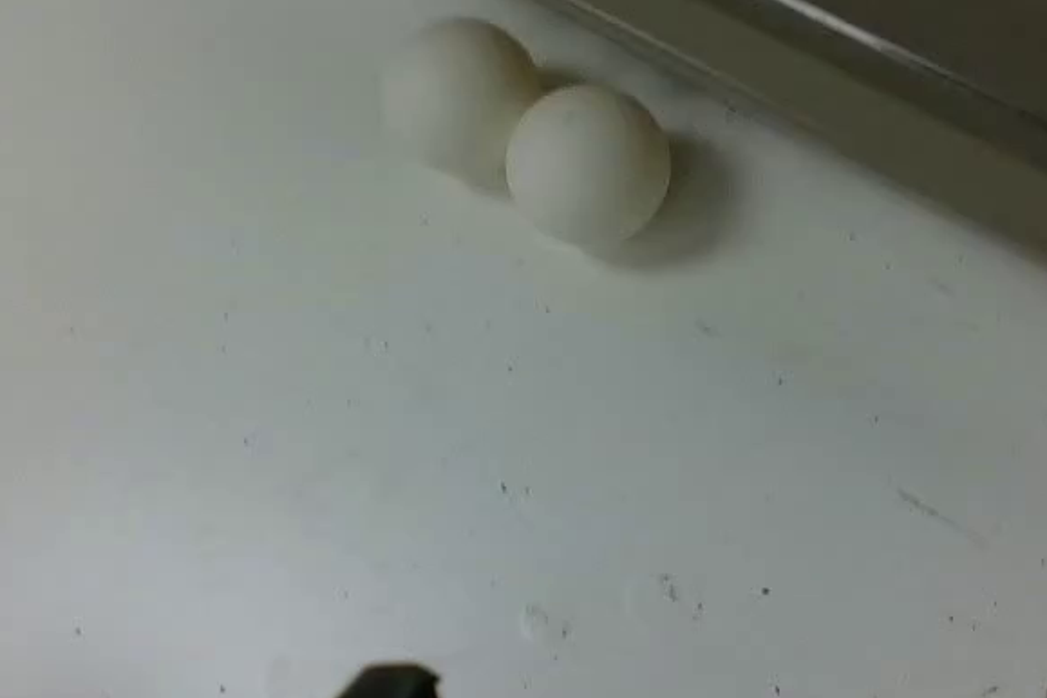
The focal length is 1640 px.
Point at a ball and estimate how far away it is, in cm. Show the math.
Location: (588, 158)
Edge pixels: (515, 129), (660, 202)
Size in the image = √((660 − 515)² + (202 − 129)²) = 162 px
Actual size ≈ 3.9 cm
Distance from the camera = focal length × actual size ÷ size in the image = 1640 × 3.9 ÷ 162 = 39.5 cm
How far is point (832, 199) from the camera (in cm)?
41.3
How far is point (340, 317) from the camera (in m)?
0.422
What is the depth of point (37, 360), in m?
0.432
